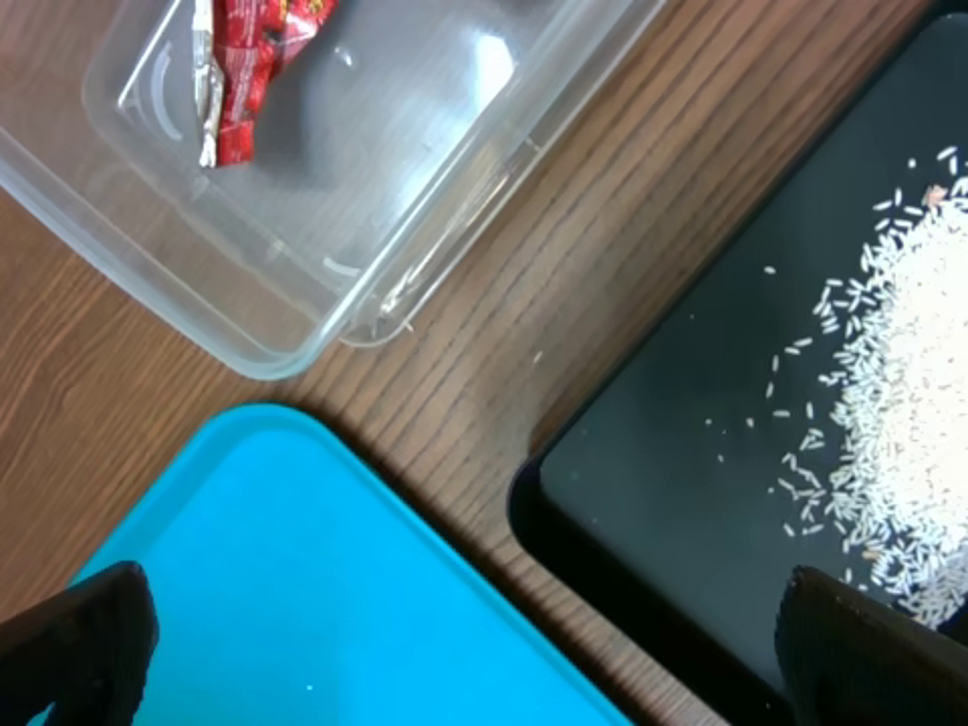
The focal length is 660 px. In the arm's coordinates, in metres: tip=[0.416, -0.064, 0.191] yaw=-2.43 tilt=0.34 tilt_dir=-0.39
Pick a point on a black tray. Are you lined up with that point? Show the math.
Black tray: at (644, 517)
Spot straight below the gripper: (535, 383)
Gap right in the picture ≈ 0.048 m
Gap up in the picture ≈ -0.057 m
Picture right, in the arm's axes = (cos(yaw), sin(yaw)) = (cos(-2.43), sin(-2.43)) = (-0.757, -0.653)
Picture up, in the arm's axes = (-sin(yaw), cos(yaw)) = (0.653, -0.757)
Move = gap right * picture right + gap up * picture up = 0.048 * (-0.757, -0.653) + (-0.057) * (0.653, -0.757) = (-0.074, 0.012) m
New position = tip + move = (0.416, -0.064) + (-0.074, 0.012) = (0.342, -0.052) m
Length of the move = sqrt((-0.074)^2 + 0.012^2) = 0.075 m
Lined up (within 0.02 m)? 0.075 >= 0.02, so no
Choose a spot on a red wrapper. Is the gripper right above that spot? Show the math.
Red wrapper: at (269, 29)
Spot straight below the gripper: (535, 383)
Gap right in the picture ≈ -0.108 m
Gap up in the picture ≈ 0.144 m
Picture right, in the arm's axes = (cos(yaw), sin(yaw)) = (cos(-2.43), sin(-2.43)) = (-0.757, -0.653)
Picture up, in the arm's axes = (-sin(yaw), cos(yaw)) = (0.653, -0.757)
Move = gap right * picture right + gap up * picture up = -0.108 * (-0.757, -0.653) + 0.144 * (0.653, -0.757) = (0.176, -0.038) m
New position = tip + move = (0.416, -0.064) + (0.176, -0.038) = (0.592, -0.102) m
Length of the move = sqrt(0.176^2 + (-0.038)^2) = 0.180 m
Lined up (within 0.02 m)? 0.180 >= 0.02, so no
